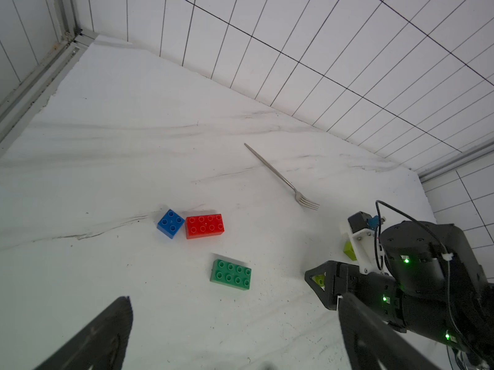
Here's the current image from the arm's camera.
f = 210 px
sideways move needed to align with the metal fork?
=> Right 16.1 cm.
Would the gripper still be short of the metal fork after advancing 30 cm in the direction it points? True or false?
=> True.
